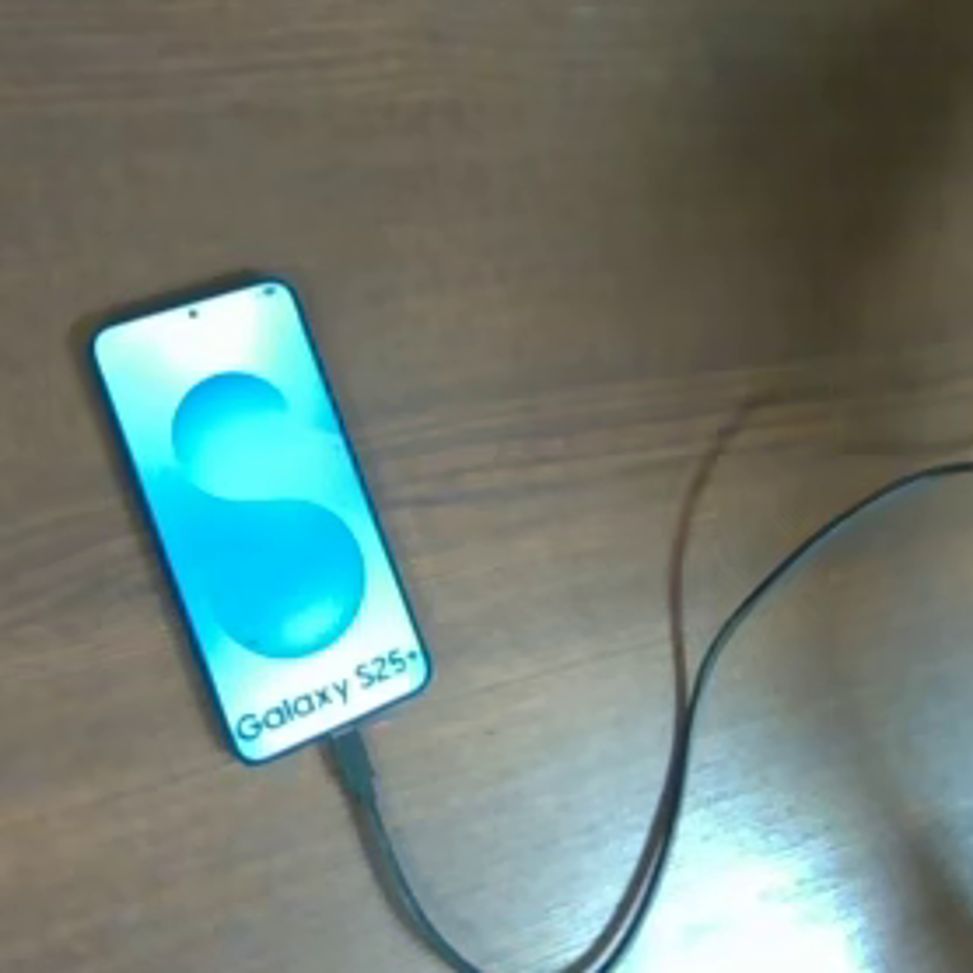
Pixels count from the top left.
[request] open gripper how much for the phone at (208,365) in centimeters? Reply in plain English.
[reply] The phone at (208,365) has a width of 7.3 centimeters.
[request] What's your best estimate of how long the phone at (208,365) is in centimeters? Reply in plain English.
[reply] At full length, the phone at (208,365) measures close to 15.8 centimeters.
